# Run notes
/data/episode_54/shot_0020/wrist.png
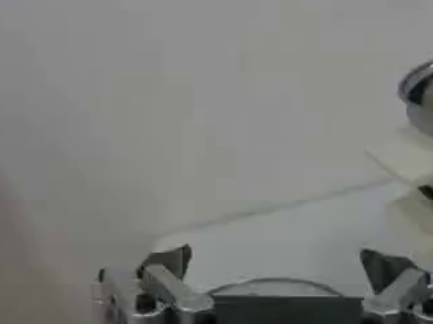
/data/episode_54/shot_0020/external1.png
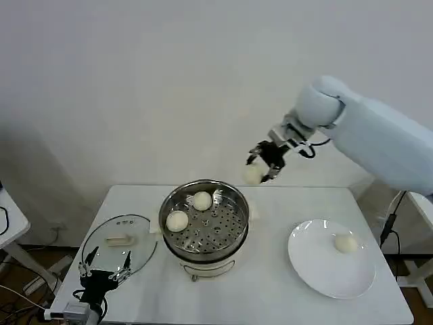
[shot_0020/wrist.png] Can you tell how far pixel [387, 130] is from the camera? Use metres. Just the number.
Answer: 0.64
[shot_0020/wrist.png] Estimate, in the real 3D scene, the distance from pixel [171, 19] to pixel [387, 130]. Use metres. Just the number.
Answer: 0.36
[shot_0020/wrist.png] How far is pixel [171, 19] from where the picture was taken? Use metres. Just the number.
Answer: 0.61
